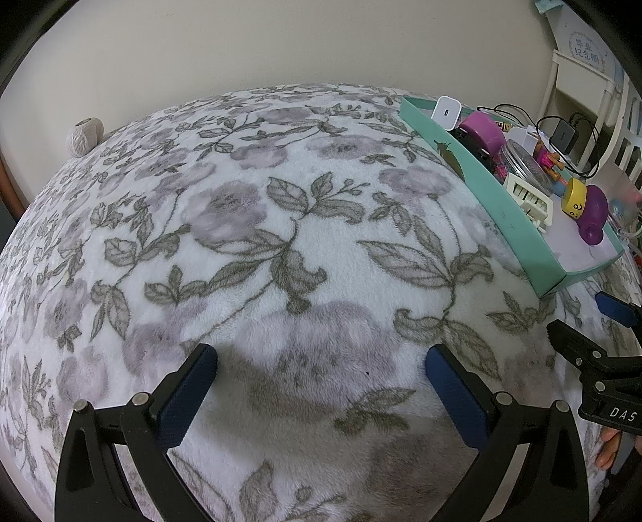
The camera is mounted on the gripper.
**Which lies at the greater depth: the surface at (291, 235) or the surface at (417, 112)?**
It would be the surface at (417, 112).

**How far off is the surface at (331, 111) from whoever took this picture?**
0.274 m, roughly.

**What's the distance to the surface at (216, 139) from the camera position?**
The camera is 0.240 m from the surface at (216, 139).

**Distance, the surface at (216, 139) to the surface at (359, 332)?**
That's roughly 0.265 m.

**Identify the one closer to the camera: the surface at (136, 150) or the surface at (321, 411).**
The surface at (321, 411) sits closer.

**distance from camera to the surface at (359, 332)?**
I'd say 0.116 m.

